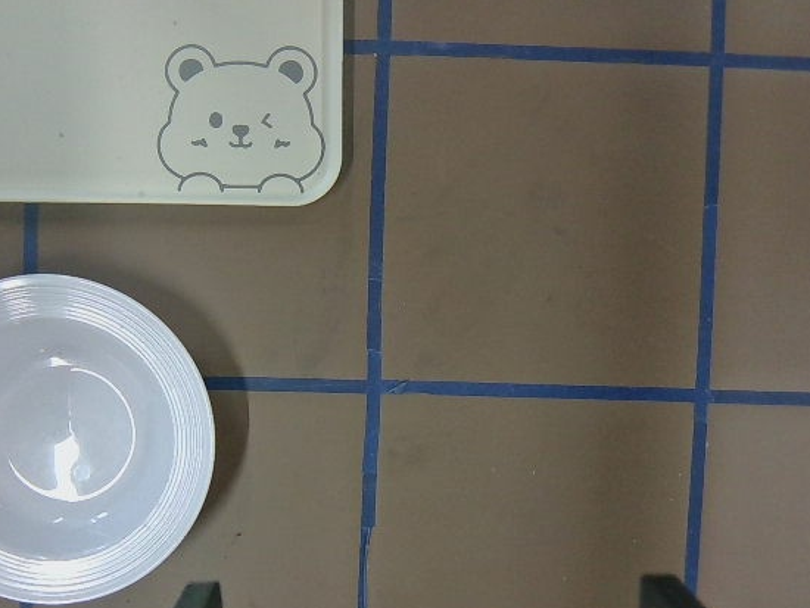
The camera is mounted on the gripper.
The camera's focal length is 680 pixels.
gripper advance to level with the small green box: Not in view
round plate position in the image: 56,435
